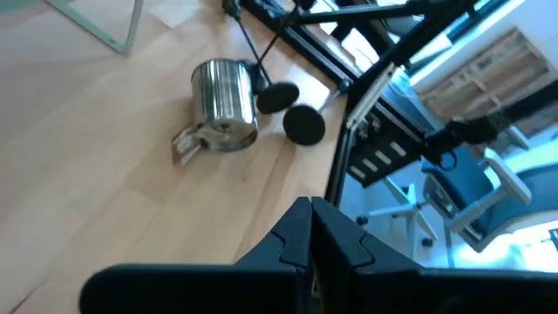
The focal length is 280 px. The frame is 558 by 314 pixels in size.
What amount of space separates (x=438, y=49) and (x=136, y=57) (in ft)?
3.218

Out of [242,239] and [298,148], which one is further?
[298,148]

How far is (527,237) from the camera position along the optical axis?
9.793 feet

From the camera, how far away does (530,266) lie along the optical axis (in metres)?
2.748

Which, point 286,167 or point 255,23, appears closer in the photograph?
point 286,167

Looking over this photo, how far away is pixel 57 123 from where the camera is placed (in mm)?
277

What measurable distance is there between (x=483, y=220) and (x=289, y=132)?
137.3 centimetres

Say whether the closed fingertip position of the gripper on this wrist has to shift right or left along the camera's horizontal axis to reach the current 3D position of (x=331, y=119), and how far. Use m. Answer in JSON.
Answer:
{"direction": "right", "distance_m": 0.088}

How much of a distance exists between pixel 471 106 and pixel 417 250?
82.21 inches

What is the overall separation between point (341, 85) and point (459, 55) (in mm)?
2946

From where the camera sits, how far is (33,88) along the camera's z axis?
0.280 metres

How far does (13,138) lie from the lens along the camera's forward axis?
25.2 cm

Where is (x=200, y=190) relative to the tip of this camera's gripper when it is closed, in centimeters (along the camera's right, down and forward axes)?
(-10.4, 1.7, 21.9)

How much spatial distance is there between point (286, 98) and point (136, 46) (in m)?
0.217

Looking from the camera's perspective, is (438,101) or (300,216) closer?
(300,216)

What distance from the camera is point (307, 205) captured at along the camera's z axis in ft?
0.315

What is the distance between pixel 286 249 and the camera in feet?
0.212

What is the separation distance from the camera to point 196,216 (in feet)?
1.022

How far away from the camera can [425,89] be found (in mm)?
3154

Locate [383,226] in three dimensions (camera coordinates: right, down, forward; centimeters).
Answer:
(64.7, 42.3, 179.2)

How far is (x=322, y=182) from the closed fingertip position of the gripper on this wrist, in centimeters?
34.6

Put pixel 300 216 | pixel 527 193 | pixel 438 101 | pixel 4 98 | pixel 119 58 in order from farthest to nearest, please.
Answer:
pixel 438 101
pixel 527 193
pixel 119 58
pixel 4 98
pixel 300 216

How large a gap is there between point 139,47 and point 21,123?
0.173 m

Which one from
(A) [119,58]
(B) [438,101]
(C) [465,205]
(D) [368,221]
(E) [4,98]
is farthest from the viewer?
(B) [438,101]

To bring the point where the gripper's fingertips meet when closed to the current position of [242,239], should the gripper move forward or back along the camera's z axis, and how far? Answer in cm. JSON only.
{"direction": "forward", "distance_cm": 22.0}

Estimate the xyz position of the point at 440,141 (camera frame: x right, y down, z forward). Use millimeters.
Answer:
(379, -43, 668)

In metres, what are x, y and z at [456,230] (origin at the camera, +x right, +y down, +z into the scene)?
(0.833, 0.337, 1.332)
